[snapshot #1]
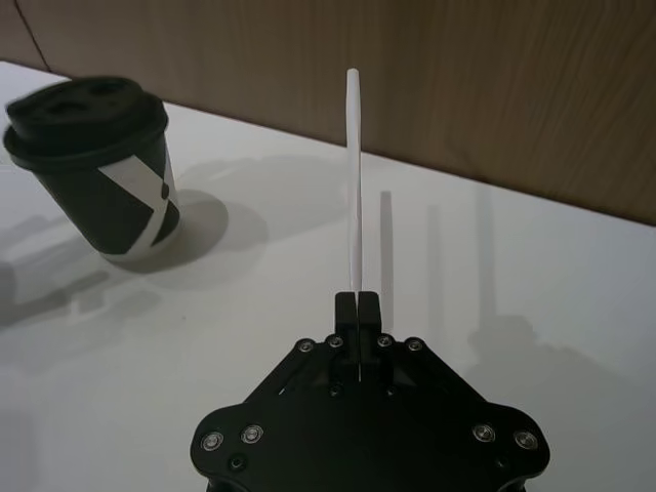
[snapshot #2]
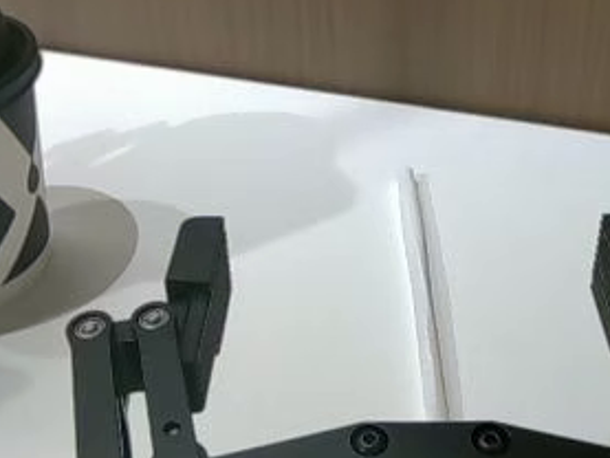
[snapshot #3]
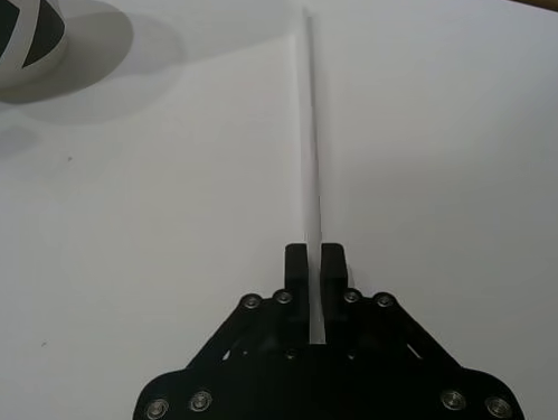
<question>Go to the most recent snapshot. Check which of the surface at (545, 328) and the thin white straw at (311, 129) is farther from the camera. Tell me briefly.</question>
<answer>The thin white straw at (311, 129), by depth.</answer>
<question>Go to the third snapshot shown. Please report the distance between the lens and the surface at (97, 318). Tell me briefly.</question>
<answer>Roughly 171 millimetres from the viewpoint.</answer>
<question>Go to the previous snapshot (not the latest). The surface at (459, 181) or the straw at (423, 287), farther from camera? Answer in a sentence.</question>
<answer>The surface at (459, 181) is farther.</answer>
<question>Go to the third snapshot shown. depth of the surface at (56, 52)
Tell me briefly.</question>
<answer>Around 234 millimetres.</answer>
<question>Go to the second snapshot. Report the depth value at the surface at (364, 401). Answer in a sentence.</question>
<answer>The depth is 308 millimetres.</answer>
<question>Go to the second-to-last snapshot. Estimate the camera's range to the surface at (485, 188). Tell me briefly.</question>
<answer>394 millimetres or so.</answer>
